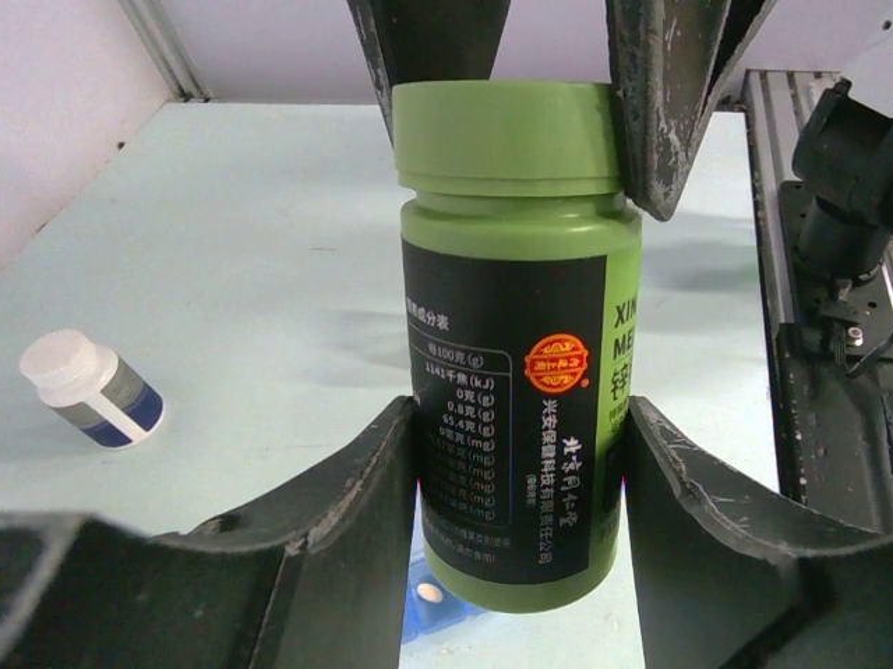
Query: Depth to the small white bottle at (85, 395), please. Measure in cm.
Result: 38.9cm.
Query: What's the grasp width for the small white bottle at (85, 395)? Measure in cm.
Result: 5.3cm.
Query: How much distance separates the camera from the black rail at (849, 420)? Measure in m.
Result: 0.402m.
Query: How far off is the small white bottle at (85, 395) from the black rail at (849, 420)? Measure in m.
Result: 0.506m.
